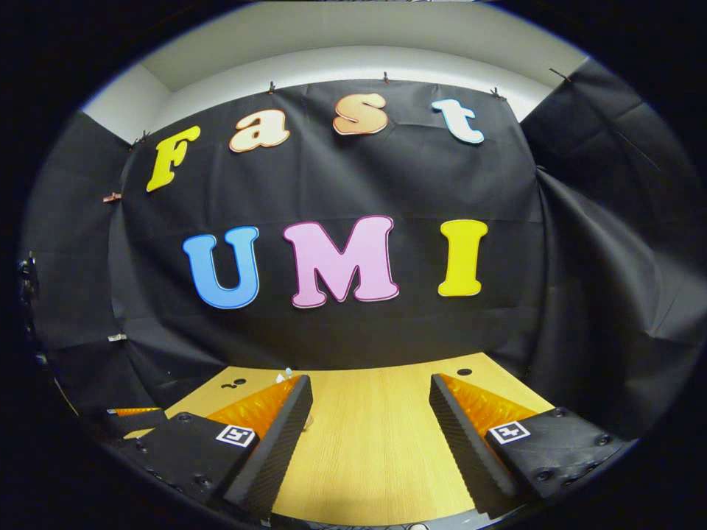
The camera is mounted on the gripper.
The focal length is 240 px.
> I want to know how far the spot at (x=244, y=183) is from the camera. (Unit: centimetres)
Its depth is about 60.8cm.
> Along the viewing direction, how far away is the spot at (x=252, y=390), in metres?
That's 0.610m.
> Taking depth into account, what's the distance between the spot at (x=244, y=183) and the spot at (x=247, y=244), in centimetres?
It comes to 20.7cm.
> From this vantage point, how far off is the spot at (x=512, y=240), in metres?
Looks like 0.654m.
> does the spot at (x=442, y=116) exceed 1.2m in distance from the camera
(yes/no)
No
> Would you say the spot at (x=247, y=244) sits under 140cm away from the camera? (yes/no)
Yes
